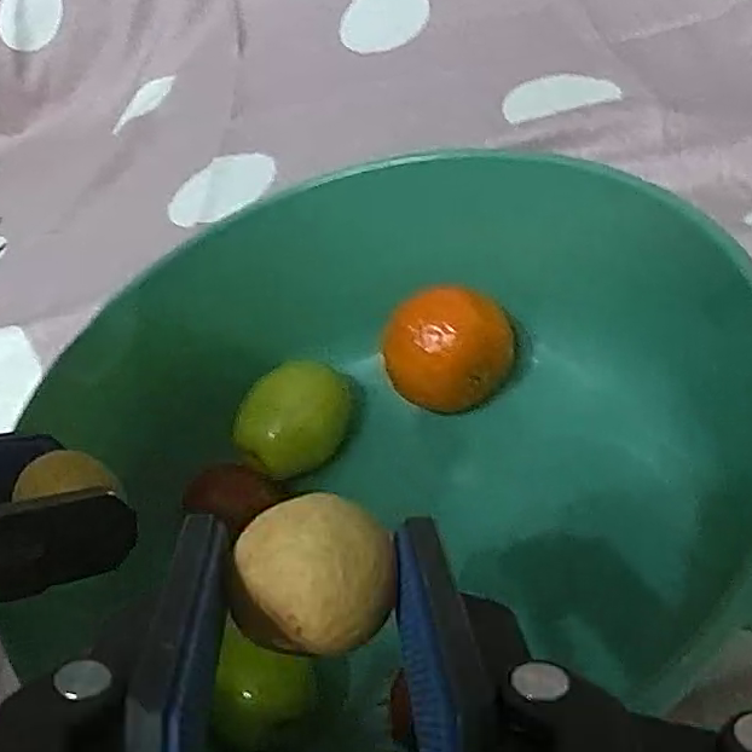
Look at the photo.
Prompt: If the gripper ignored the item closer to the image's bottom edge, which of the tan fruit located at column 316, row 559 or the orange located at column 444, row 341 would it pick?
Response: the orange

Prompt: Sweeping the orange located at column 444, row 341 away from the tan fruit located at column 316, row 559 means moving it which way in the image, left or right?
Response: right

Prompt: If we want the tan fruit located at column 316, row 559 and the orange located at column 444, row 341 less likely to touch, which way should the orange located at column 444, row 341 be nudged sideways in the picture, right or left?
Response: right

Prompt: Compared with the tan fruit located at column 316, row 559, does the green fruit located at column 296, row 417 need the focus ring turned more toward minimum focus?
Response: no

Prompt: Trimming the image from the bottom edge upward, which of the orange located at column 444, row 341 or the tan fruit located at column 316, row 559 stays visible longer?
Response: the orange

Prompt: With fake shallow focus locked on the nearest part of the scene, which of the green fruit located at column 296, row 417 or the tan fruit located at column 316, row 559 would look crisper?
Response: the tan fruit

